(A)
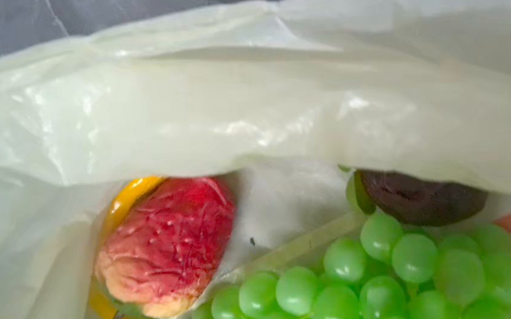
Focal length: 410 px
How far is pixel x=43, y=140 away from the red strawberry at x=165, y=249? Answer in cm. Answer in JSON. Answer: {"value_cm": 9.3}
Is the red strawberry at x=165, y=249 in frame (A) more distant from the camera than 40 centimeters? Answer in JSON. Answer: {"value": false}
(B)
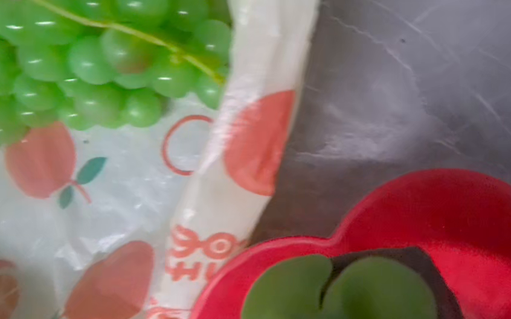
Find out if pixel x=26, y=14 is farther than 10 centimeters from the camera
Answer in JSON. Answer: {"value": true}
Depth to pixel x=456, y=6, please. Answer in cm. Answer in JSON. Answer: {"value_cm": 18.9}
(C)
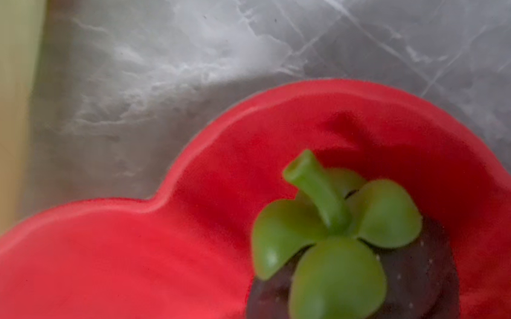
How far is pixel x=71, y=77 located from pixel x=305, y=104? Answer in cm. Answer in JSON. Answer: {"value_cm": 10.9}
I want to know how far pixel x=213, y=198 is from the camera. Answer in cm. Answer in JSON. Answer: {"value_cm": 11.5}
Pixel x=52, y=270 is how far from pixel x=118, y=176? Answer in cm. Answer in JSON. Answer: {"value_cm": 5.0}
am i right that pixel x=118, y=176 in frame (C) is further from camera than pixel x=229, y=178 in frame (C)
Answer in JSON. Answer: {"value": true}
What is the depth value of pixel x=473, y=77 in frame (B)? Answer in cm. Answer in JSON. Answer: {"value_cm": 18.4}
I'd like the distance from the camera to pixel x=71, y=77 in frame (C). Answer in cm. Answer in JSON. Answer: {"value_cm": 17.3}
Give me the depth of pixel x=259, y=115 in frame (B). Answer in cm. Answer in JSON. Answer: {"value_cm": 14.9}
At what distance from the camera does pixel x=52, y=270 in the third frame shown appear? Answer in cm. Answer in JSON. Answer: {"value_cm": 12.4}
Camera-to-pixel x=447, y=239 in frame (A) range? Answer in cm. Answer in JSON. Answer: {"value_cm": 15.2}
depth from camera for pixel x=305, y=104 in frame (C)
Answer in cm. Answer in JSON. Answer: {"value_cm": 9.6}
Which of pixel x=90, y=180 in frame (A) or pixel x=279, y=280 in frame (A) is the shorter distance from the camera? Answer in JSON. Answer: {"value": "pixel x=90, y=180 in frame (A)"}
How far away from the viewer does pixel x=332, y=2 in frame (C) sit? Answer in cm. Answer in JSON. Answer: {"value_cm": 14.2}
